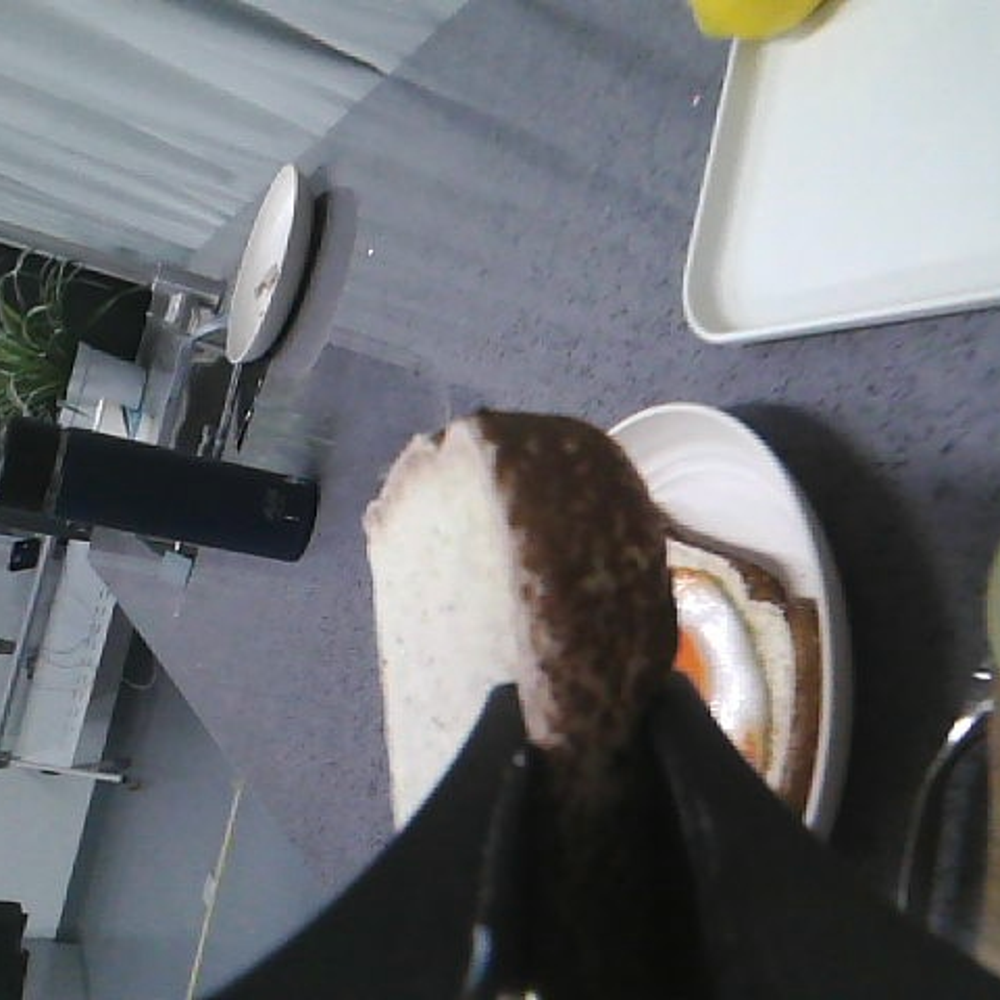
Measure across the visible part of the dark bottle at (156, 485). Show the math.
Actual span ≈ 6.6 cm
Edge pixels: (146, 534), (165, 448)
Apparent span = sqrt((165 - 146)^2 + (534 - 448)^2) = 88 px
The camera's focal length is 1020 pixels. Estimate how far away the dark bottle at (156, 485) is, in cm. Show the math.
Distance from the camera = focal length * actual span / apparent span = 1020 * 6.6 / 88 = 76.5 cm
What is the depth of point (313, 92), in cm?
109.4
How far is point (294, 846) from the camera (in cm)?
67.6
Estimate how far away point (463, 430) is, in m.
0.115
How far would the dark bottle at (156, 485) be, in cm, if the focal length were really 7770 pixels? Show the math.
Distance from the camera = focal length * actual span / apparent span = 7770 * 6.6 / 88 = 582.8 cm
